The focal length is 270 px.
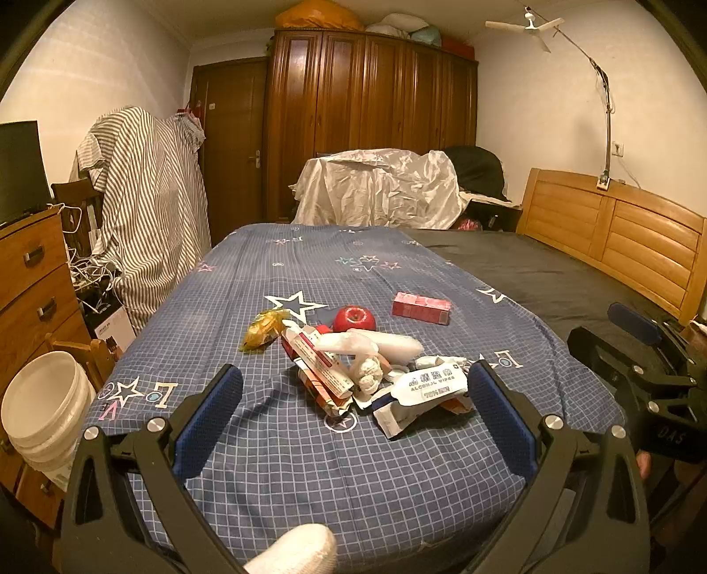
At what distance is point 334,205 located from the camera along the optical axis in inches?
63.59

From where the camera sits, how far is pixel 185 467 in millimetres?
60

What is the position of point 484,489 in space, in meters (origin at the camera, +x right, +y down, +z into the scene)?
(0.140, 0.211, 0.212)

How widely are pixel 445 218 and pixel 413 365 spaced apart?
58.13 inches

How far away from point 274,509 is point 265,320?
0.318m

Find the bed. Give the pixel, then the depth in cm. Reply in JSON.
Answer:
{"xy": [309, 464], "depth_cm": 24.2}

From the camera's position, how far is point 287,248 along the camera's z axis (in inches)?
37.87

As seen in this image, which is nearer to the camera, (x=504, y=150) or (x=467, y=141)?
(x=504, y=150)

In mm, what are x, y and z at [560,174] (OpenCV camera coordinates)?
(1335, -776, 1255)

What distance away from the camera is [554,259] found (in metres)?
1.138

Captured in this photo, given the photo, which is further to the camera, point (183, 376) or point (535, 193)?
point (535, 193)

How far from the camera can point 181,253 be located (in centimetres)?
136.4

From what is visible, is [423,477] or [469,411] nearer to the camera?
[423,477]

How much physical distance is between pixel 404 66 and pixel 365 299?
232.6cm

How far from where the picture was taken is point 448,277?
827mm

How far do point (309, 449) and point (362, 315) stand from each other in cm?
25.6

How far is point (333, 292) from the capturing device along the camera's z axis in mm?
669

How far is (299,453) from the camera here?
9.98 inches
